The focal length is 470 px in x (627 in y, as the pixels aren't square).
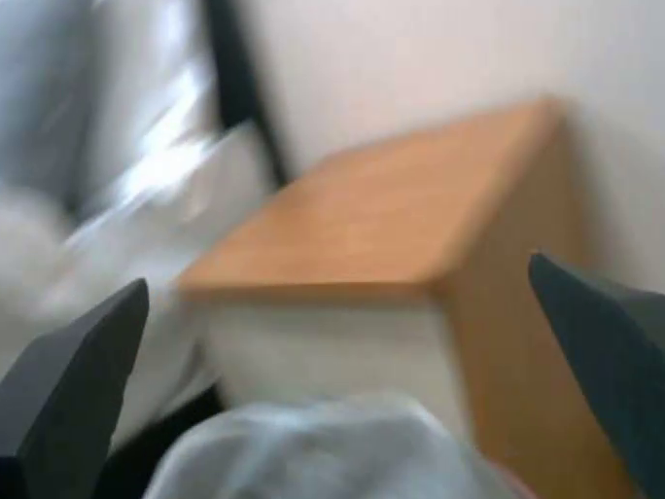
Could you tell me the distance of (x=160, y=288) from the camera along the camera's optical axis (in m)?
0.66

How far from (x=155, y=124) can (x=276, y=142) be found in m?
0.23

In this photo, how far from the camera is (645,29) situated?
516mm

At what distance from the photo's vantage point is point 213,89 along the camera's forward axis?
82.3 cm

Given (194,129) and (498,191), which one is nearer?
(498,191)

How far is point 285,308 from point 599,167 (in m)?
0.40

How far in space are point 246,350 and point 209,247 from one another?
200mm

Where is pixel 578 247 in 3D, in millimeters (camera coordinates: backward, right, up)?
(-579, 291, 2)

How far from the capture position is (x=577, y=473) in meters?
0.55

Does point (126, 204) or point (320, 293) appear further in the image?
point (126, 204)

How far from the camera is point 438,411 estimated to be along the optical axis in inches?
16.30

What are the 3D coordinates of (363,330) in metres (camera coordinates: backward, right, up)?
(-0.434, 0.027, -0.055)

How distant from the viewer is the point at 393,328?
16.11 inches

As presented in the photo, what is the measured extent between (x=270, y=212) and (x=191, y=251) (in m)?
0.13

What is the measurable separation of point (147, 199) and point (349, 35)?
0.36m

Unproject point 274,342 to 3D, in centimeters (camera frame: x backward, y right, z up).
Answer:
(-53.6, -6.6, -7.9)

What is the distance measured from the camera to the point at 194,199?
71.0 centimetres

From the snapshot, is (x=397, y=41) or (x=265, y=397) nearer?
(x=265, y=397)

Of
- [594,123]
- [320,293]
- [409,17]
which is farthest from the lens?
[409,17]

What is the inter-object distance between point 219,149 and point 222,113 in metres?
0.09

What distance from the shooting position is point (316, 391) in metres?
0.52

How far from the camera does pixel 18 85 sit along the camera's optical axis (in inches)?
25.41

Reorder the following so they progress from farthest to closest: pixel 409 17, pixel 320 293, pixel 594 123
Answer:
pixel 409 17 → pixel 594 123 → pixel 320 293
